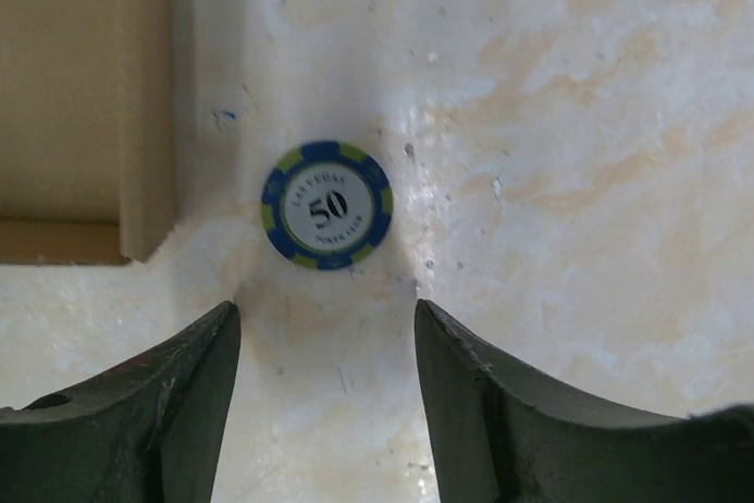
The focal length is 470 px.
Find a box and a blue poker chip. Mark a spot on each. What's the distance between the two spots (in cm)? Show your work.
Box: at (26, 176), depth ≈ 13.2 cm
Blue poker chip: at (328, 198), depth ≈ 14.3 cm
Offset in the image plane ≈ 8.5 cm
Depth offset = 14.3 - 13.2 = 1.1 cm
Total distance = √(offset in the image plane² + depth offset²) = √(8.5² + 1.1²) = 8.6 cm
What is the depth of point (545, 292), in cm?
15.9
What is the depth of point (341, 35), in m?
0.129
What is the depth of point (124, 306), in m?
0.148
